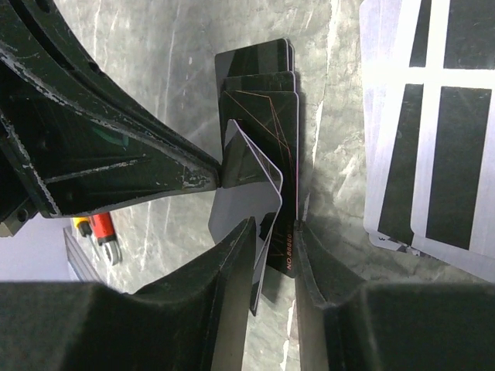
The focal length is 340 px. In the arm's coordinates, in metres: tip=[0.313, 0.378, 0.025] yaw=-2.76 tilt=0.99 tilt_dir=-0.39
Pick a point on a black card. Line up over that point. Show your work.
Black card: pixel (264, 110)
Spot straight below the gripper: (287, 221)
Gap right in the picture: about -0.014 m
Gap up in the picture: about 0.050 m
Picture right, in the arm's axes = (cos(yaw), sin(yaw)) = (cos(-2.76), sin(-2.76)) = (-0.928, -0.372)
Picture up, in the arm's axes = (-sin(yaw), cos(yaw)) = (0.372, -0.928)
Move = gap right * picture right + gap up * picture up = -0.014 * (-0.928, -0.372) + 0.050 * (0.372, -0.928) = (0.032, -0.041) m
Goal = tip + move = (0.313, 0.378) + (0.032, -0.041) = (0.345, 0.337) m
Distance to move = sqrt(0.032^2 + (-0.041)^2) = 0.052 m
Lined up to begin with (within 0.02 m)? 0.052 >= 0.02, so no
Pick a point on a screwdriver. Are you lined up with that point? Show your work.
Screwdriver: pixel (110, 245)
Spot straight below the gripper: (287, 221)
Gap right in the picture: about -0.277 m
Gap up in the picture: about -0.102 m
Picture right, in the arm's axes = (cos(yaw), sin(yaw)) = (cos(-2.76), sin(-2.76)) = (-0.928, -0.372)
Picture up, in the arm's axes = (-sin(yaw), cos(yaw)) = (0.372, -0.928)
Move = gap right * picture right + gap up * picture up = -0.277 * (-0.928, -0.372) + (-0.102) * (0.372, -0.928) = (0.219, 0.198) m
Goal = tip + move = (0.313, 0.378) + (0.219, 0.198) = (0.532, 0.576) m
Distance to move = sqrt(0.219^2 + 0.198^2) = 0.295 m
Lined up (within 0.02 m)? 0.295 >= 0.02, so no
